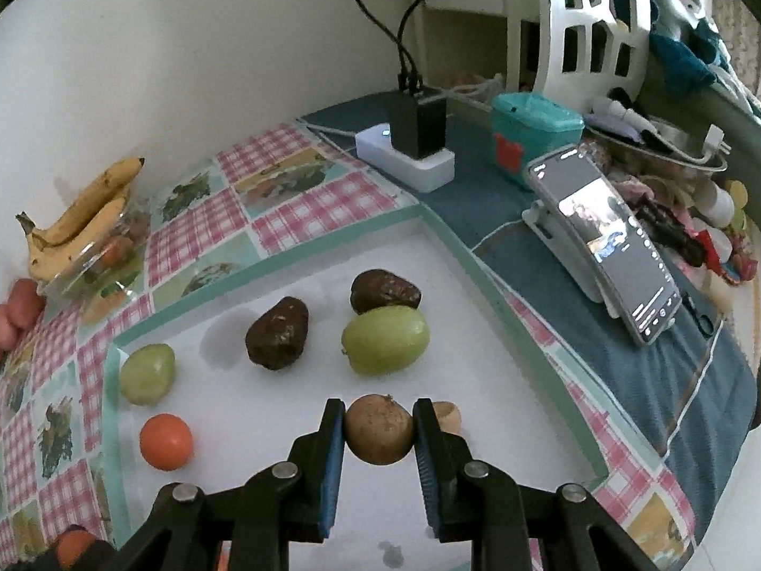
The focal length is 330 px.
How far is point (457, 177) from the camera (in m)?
0.31
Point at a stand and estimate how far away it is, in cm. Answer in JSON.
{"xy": [563, 247], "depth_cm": 24.2}
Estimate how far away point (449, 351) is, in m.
0.21
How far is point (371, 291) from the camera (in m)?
0.20
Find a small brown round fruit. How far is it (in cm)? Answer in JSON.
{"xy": [378, 433], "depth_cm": 10.8}
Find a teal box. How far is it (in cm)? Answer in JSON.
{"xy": [537, 130], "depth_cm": 22.9}
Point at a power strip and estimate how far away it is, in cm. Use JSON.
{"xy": [402, 160], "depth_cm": 29.1}
